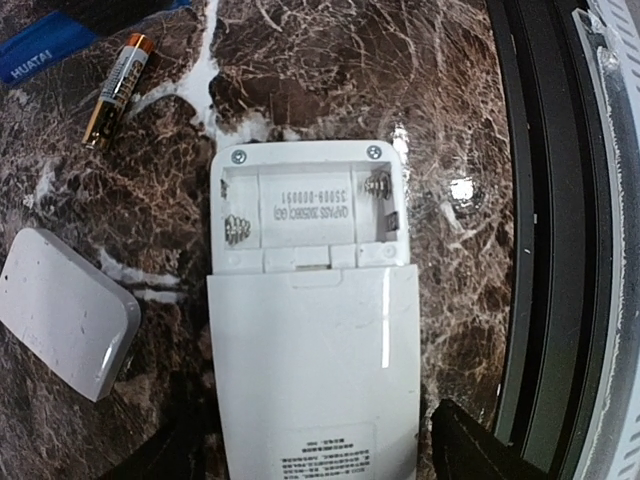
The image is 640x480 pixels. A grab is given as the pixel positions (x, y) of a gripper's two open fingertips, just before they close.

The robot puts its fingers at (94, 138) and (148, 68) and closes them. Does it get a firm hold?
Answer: No

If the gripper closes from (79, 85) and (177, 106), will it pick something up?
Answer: Yes

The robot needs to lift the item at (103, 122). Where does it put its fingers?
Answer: [[90, 91], [160, 102]]

